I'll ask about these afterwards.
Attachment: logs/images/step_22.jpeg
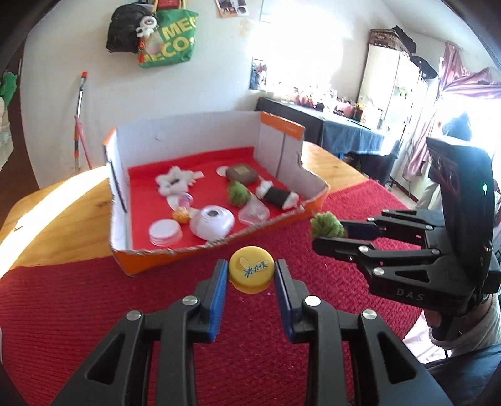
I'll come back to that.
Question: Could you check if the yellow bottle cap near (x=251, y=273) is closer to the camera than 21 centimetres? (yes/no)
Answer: yes

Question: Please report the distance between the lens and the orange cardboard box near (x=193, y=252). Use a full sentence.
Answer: Along the camera's viewing axis, the orange cardboard box near (x=193, y=252) is 18.0 centimetres out.

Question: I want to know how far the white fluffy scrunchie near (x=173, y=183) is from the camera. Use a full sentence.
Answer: The distance between the lens and the white fluffy scrunchie near (x=173, y=183) is 29.9 centimetres.

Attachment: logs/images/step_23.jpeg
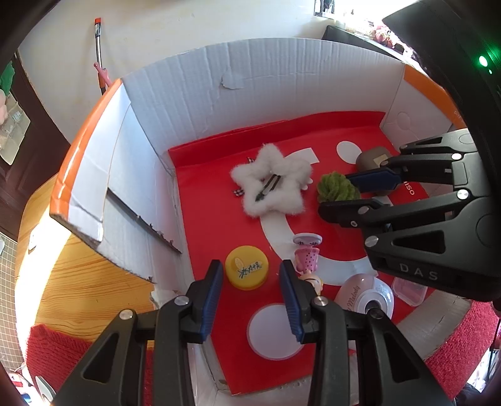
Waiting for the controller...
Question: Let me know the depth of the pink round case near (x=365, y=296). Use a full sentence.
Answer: From where the picture was taken, the pink round case near (x=365, y=296) is about 9.6 centimetres away.

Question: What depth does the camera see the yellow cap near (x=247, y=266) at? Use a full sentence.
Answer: The depth of the yellow cap near (x=247, y=266) is 12.0 centimetres.

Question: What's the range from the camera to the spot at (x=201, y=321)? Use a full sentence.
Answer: In camera coordinates, the spot at (x=201, y=321) has a depth of 7.0 centimetres.

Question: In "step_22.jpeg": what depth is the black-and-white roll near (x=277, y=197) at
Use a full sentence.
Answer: The black-and-white roll near (x=277, y=197) has a depth from the camera of 27.4 centimetres.

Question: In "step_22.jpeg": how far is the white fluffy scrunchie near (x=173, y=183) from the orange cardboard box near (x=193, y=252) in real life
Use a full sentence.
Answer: The distance separating the orange cardboard box near (x=193, y=252) and the white fluffy scrunchie near (x=173, y=183) is roughly 16.5 centimetres.

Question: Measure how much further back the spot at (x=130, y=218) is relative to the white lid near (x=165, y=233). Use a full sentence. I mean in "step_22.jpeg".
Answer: The depth of the spot at (x=130, y=218) exceeds that of the white lid near (x=165, y=233) by 3.3 centimetres.

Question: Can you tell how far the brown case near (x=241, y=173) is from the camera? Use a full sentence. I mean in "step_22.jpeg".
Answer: The depth of the brown case near (x=241, y=173) is 32.3 centimetres.

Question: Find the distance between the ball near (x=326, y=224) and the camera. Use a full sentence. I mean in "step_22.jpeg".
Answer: The range from the camera to the ball near (x=326, y=224) is 17.1 centimetres.

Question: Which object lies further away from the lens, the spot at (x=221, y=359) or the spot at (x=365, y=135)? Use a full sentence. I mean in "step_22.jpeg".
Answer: Between the spot at (x=221, y=359) and the spot at (x=365, y=135), the one lying at greater depth is the spot at (x=365, y=135).

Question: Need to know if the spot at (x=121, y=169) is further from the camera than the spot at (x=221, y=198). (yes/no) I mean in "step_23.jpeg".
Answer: no

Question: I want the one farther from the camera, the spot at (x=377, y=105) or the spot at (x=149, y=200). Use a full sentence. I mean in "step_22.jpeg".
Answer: Of the spot at (x=377, y=105) and the spot at (x=149, y=200), the one with the larger depth is the spot at (x=377, y=105).

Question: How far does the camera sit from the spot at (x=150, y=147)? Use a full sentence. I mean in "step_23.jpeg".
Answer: The spot at (x=150, y=147) appears at a camera distance of 13.6 centimetres.

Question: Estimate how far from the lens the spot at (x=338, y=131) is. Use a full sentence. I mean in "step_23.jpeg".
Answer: As far as I can tell, the spot at (x=338, y=131) is 18.9 centimetres from the camera.

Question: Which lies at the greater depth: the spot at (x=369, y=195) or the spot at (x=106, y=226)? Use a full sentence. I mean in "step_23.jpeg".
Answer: Seen from the camera, of the spot at (x=369, y=195) and the spot at (x=106, y=226) the further one is the spot at (x=369, y=195).

